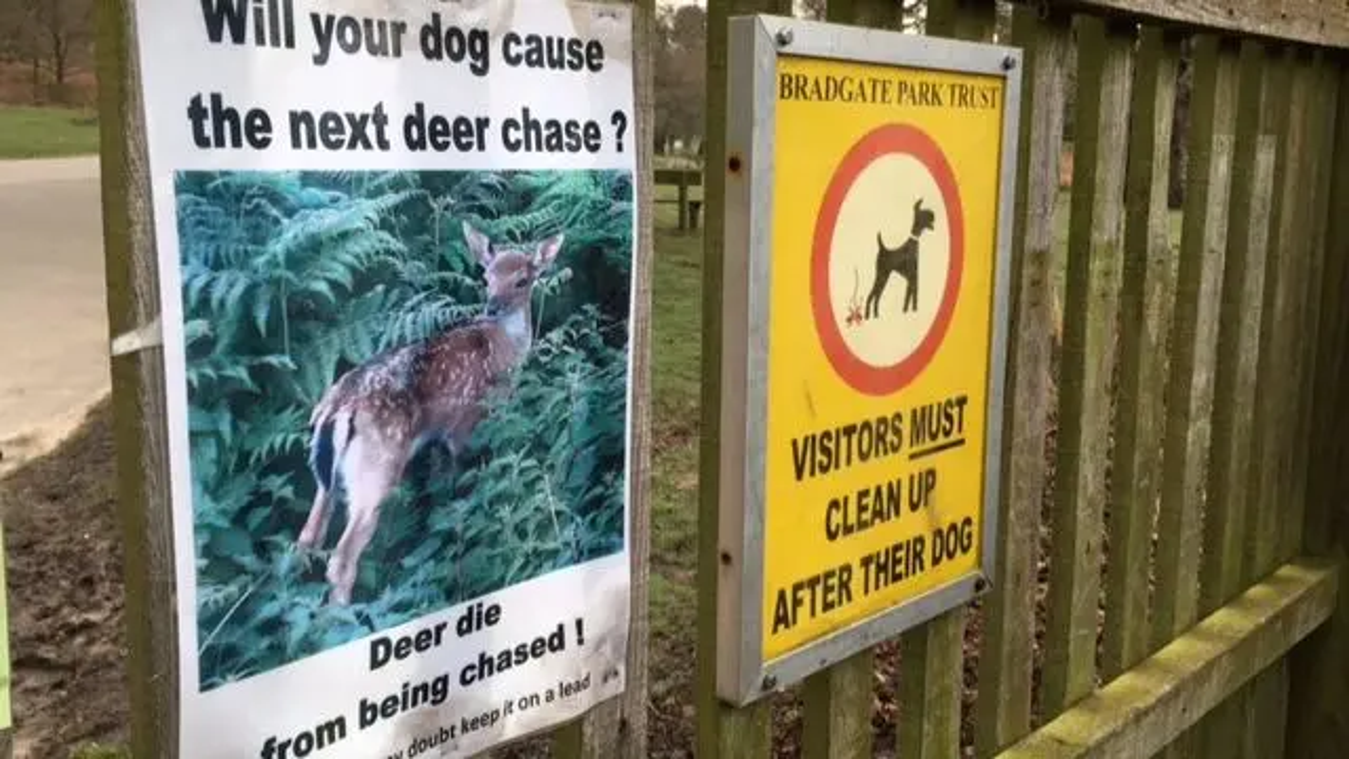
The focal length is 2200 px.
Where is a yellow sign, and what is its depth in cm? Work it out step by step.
Position in the image: (856, 338)
Edge pixels: (825, 667), (882, 34)
Span in pixels = sqrt((882 - 825)^2 + (667 - 34)^2) = 636 px
Actual span ≈ 41.5 cm
Depth = focal length * actual span / span in pixels = 2200 * 41.5 / 636 = 143.6 cm
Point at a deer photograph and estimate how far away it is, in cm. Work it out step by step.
Position in the image: (397, 395)
Edge pixels: (203, 686), (553, 171)
Span in pixels = sqrt((553 - 203)^2 + (686 - 171)^2) = 623 px
Actual span ≈ 33.5 cm
Depth = focal length * actual span / span in pixels = 2200 * 33.5 / 623 = 118.3 cm
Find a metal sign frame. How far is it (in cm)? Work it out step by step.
Position in the image: (753, 338)
Edge pixels: (785, 686), (848, 28)
Span in pixels = sqrt((848 - 785)^2 + (686 - 28)^2) = 661 px
Actual span ≈ 40.9 cm
Depth = focal length * actual span / span in pixels = 2200 * 40.9 / 661 = 136.1 cm
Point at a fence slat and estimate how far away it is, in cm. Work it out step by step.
Position in the image: (1086, 359)
Edge pixels: (1054, 713), (1105, 24)
Span in pixels = sqrt((1105 - 1054)^2 + (713 - 24)^2) = 691 px
Actual span ≈ 55.3 cm
Depth = focal length * actual span / span in pixels = 2200 * 55.3 / 691 = 176.1 cm
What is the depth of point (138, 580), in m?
1.105
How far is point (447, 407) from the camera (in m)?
1.216
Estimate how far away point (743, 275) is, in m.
1.339
